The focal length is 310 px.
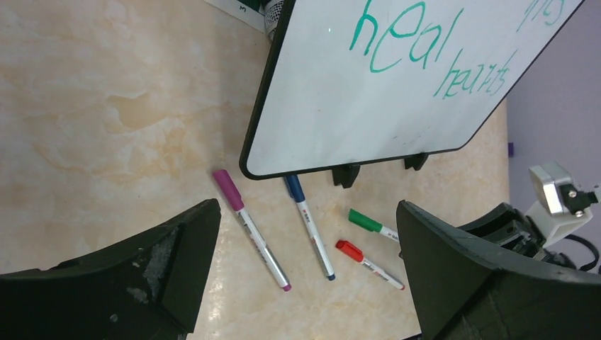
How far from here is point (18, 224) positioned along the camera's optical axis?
19.7 centimetres

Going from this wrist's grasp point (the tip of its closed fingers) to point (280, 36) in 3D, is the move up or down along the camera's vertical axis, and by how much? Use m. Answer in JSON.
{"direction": "up", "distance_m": 0.106}

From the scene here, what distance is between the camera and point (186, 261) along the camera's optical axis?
0.111 meters

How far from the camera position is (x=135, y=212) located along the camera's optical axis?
9.38 inches

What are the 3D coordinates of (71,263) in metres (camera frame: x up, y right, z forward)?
(-0.023, -0.057, 0.074)

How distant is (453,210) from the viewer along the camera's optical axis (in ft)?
1.774

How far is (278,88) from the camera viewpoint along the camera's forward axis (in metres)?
0.225

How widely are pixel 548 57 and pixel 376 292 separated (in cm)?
72.7

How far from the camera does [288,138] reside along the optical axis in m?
0.270

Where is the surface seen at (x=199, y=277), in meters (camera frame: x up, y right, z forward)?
(-0.045, -0.044, 0.127)

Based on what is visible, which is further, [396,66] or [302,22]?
[396,66]

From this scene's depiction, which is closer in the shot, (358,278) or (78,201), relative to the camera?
(78,201)

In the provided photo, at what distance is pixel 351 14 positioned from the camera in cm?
21.4

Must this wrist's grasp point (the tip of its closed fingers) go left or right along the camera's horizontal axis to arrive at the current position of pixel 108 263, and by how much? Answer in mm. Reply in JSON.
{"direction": "left", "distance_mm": 47}

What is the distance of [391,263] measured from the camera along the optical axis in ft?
1.398

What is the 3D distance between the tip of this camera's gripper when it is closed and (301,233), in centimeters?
19.2

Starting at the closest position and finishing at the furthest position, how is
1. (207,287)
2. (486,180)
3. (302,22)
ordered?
(302,22), (207,287), (486,180)

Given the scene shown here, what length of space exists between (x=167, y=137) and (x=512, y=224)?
33.2 centimetres

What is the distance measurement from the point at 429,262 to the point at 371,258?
31.1 cm

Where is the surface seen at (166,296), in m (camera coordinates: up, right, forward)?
(-0.041, -0.044, 0.097)

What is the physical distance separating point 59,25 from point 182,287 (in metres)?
0.223

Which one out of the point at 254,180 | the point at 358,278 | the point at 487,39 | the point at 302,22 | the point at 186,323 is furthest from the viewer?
the point at 358,278

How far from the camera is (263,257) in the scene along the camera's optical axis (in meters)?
0.299

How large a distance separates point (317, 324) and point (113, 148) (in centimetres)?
27.1

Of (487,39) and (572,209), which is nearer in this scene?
(572,209)

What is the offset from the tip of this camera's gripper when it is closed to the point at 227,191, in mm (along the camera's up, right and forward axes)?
(0, -71, 127)

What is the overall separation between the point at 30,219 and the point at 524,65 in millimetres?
559
